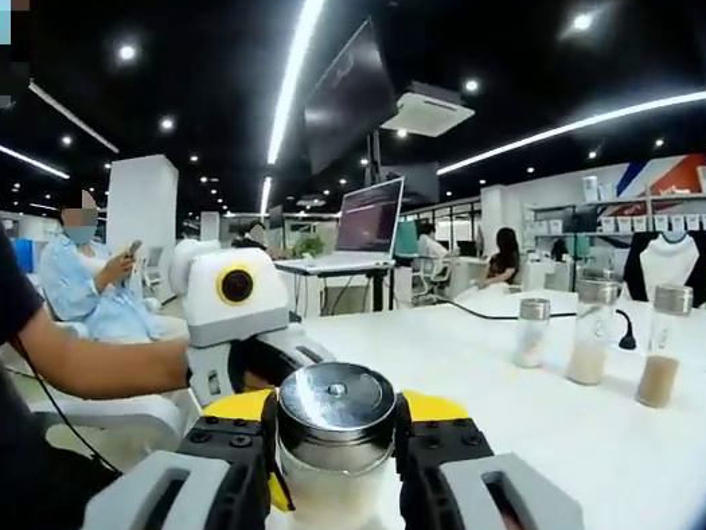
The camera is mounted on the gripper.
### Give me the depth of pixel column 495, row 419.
~8.2 in

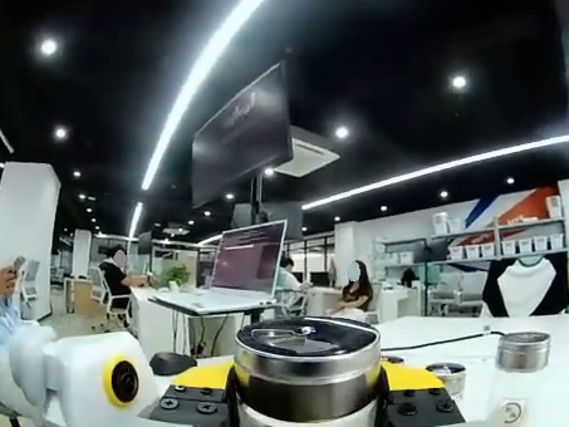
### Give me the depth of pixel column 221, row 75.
~95.3 in

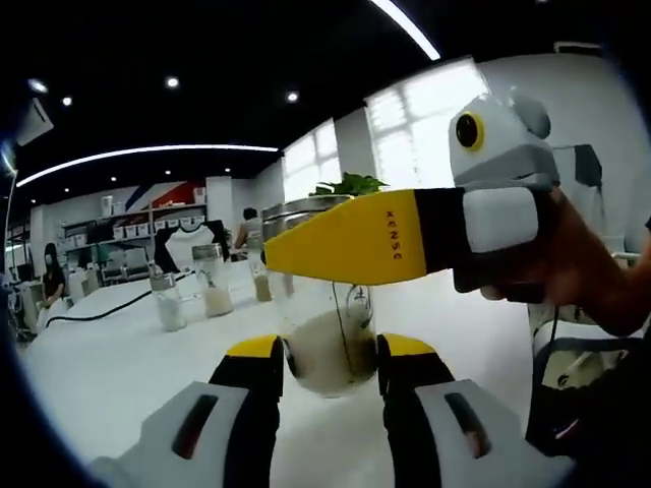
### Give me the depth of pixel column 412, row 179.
~91.2 in

